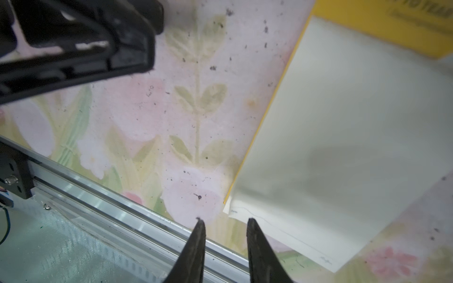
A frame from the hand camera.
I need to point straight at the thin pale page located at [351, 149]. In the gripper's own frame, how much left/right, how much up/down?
7.0 centimeters to the right, then 4.4 centimeters up
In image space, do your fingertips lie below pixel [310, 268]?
no
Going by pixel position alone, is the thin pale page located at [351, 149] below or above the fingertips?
above
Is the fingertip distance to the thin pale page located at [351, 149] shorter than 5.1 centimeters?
no
